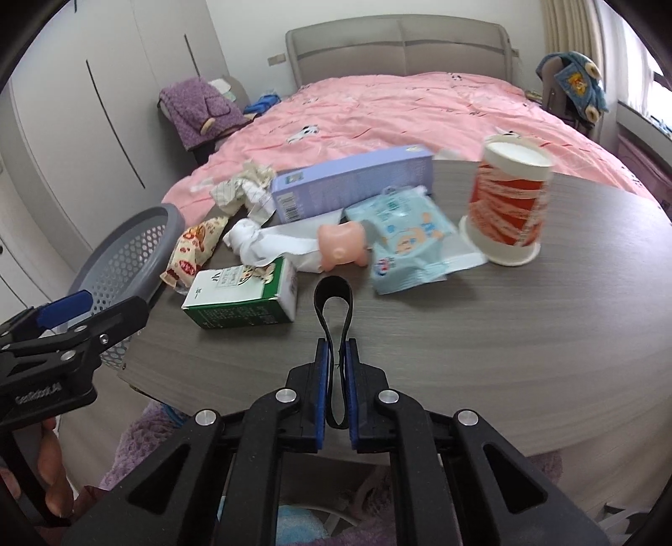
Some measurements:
Looking at a transparency of this image from the side where it reads correctly, is the red paper cup to the right or left? Format: JSON Answer: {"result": "right"}
Does the snack wrapper fall inside the right half of the frame? Format: JSON Answer: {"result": "no"}
After a vertical flip (top swapped with bottom), which half of the image would the red paper cup be in, left or right? Format: JSON Answer: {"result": "right"}
With 12 o'clock as straight ahead, which is closer to the direction of the snack wrapper for a viewer at the camera looking where it looks: 3 o'clock or 9 o'clock? Format: JSON Answer: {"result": "9 o'clock"}
